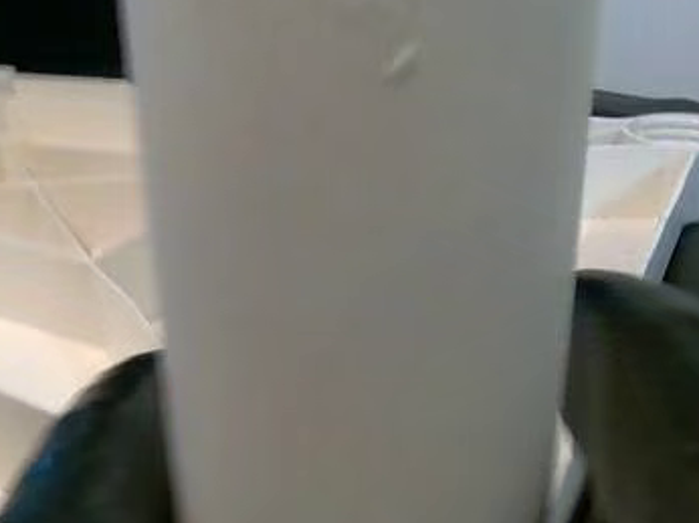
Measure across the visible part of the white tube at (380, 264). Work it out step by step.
Real size ~ 3.3 cm
Opposite edges: (158, 264), (570, 264)
Size in the image = 570 - 158 = 412 px
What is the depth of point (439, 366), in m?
0.061
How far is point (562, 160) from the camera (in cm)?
6.1
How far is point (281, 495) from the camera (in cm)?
6.2
